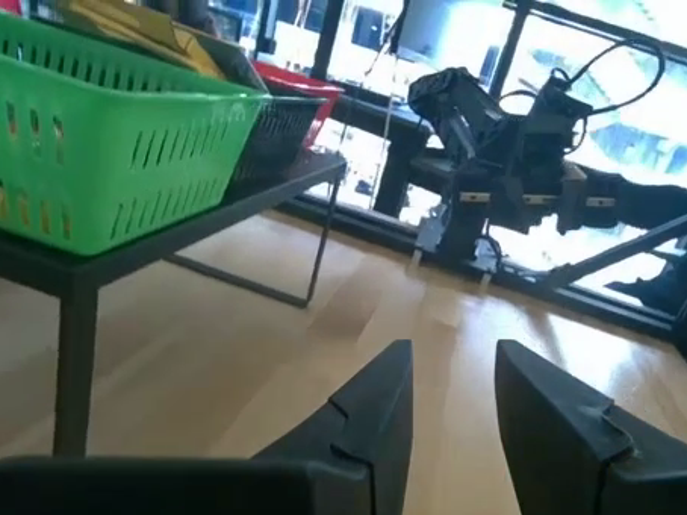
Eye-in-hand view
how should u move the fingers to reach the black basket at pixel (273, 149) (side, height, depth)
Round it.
It needs 0.09 m to the left, 0.03 m up and 0.21 m forward.
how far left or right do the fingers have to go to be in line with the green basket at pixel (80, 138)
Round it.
Roughly 0.10 m to the left.
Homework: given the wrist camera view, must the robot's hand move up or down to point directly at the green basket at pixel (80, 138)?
Up, toward the green basket at pixel (80, 138).
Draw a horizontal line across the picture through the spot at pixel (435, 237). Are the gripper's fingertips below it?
Yes.
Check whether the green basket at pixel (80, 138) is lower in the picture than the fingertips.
No.
